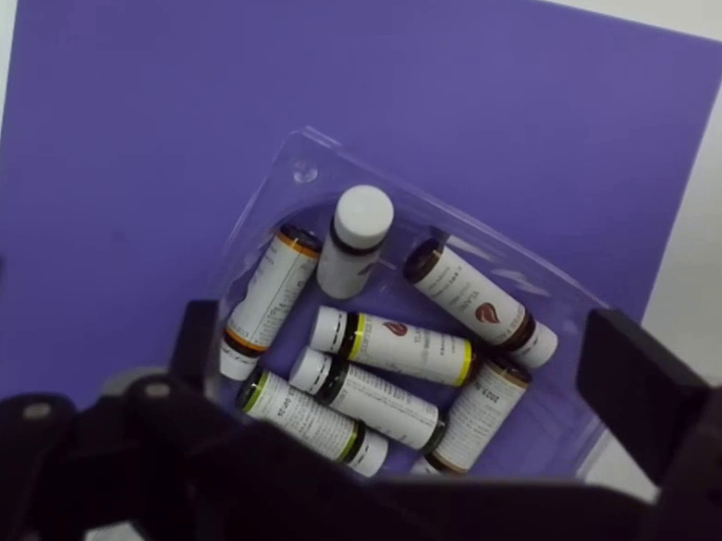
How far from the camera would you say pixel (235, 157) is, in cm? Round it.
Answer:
Its depth is about 32 cm.
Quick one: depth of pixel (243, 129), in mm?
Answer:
It's about 317 mm away.
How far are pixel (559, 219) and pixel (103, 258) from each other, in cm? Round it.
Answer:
Looks like 22 cm.
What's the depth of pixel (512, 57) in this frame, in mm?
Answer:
Maybe 322 mm.
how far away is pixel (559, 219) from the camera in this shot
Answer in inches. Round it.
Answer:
Somewhere near 13 in.
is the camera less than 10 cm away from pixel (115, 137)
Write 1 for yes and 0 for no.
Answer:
0
